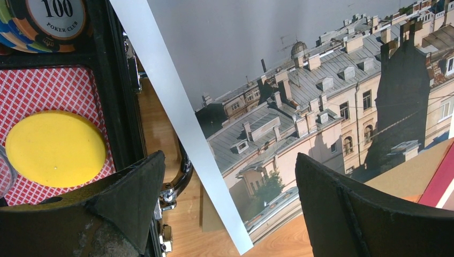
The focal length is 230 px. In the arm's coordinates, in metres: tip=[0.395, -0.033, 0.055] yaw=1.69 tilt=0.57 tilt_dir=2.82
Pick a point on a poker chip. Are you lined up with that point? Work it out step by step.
Poker chip: at (51, 21)
Where the gripper would land: (219, 141)
Gap right in the image: about -0.084 m
Gap up in the image: about 0.079 m
Image right, in the arm's axes = (cos(yaw), sin(yaw)) = (cos(1.69), sin(1.69)) = (-0.119, 0.993)
Image up, in the arm's axes = (-sin(yaw), cos(yaw)) = (-0.993, -0.119)
Move = gap right * image right + gap up * image up = -0.084 * (-0.119, 0.993) + 0.079 * (-0.993, -0.119) = (-0.068, -0.093) m
Goal = tip + move = (0.395, -0.033) + (-0.068, -0.093) = (0.327, -0.126) m
Distance to move = sqrt((-0.068)^2 + (-0.093)^2) = 0.115 m
Lined up (within 0.02 m)? 0.115 >= 0.02, so no
